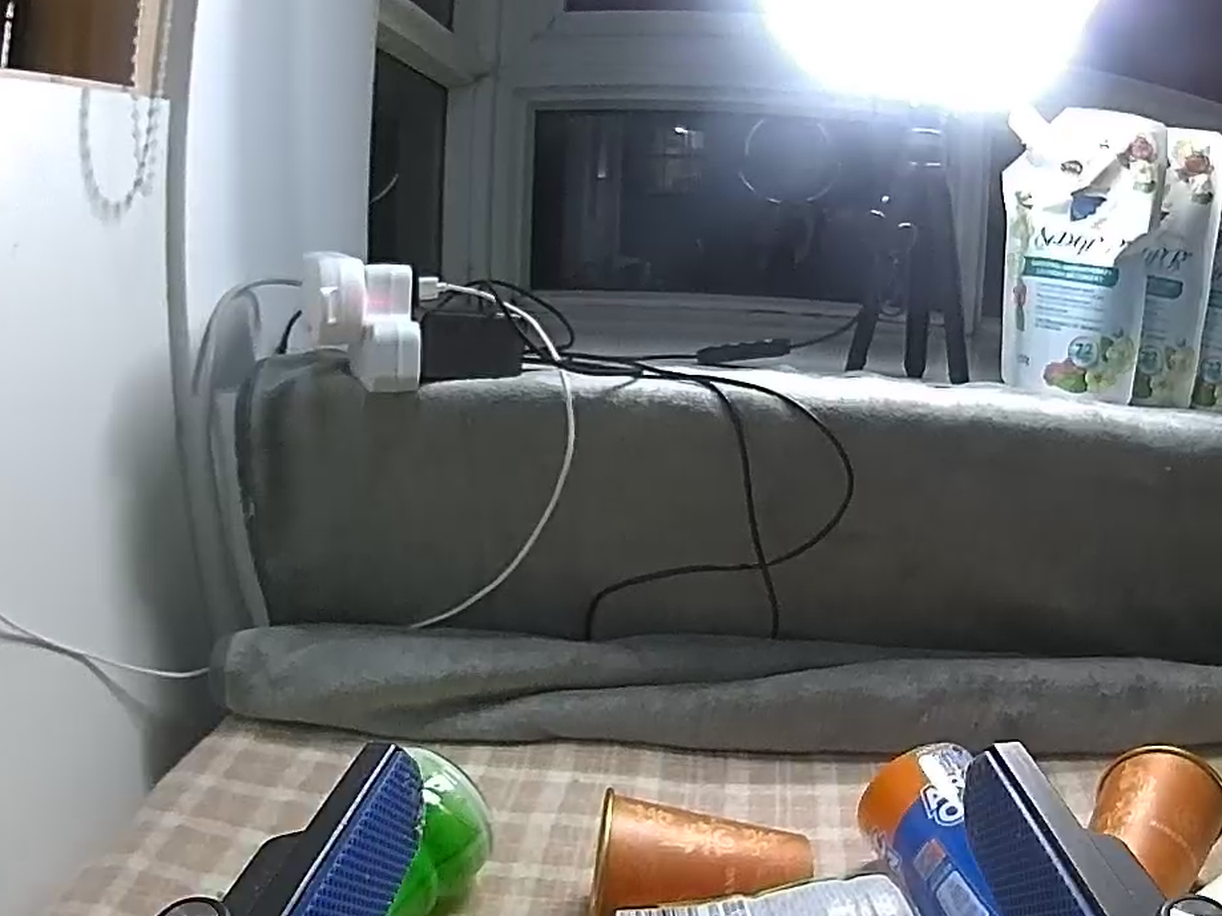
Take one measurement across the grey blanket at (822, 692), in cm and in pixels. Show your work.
Physical size ≈ 6.4 cm
Edge pixels: (821, 752), (823, 643)
Size in the image = √((823 - 821)² + (752 - 643)²) = 109 px
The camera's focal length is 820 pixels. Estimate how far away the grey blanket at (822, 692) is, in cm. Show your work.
Depth = focal length × physical size / size in the image = 820 × 6.4 / 109 = 48.1 cm
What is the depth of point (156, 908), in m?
0.289
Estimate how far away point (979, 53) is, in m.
0.456
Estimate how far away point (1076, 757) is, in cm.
44.8
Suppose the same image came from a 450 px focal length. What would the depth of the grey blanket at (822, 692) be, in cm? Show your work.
Depth = focal length × physical size / size in the image = 450 × 6.4 / 109 = 26.4 cm
